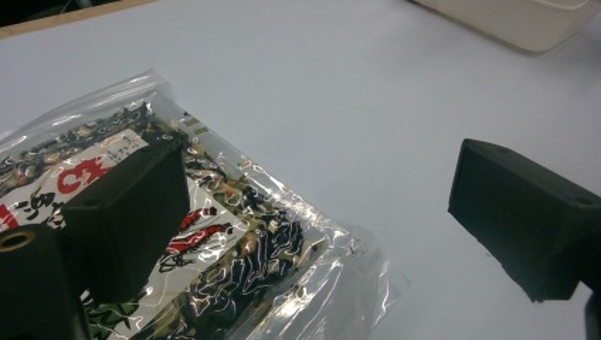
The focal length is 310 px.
### How far back from the lens is the point at x=342, y=106 (cm)? Round it. Write numbers in words.
twenty-six centimetres

### How far off is the point at x=485, y=115 from whoever took this picture (cm)? Round it. Write numbers in words.
twenty-seven centimetres

### I'd like the distance from the camera to the point at x=501, y=36. Answer in cm. Round it. Write numbers in words.
thirty-four centimetres

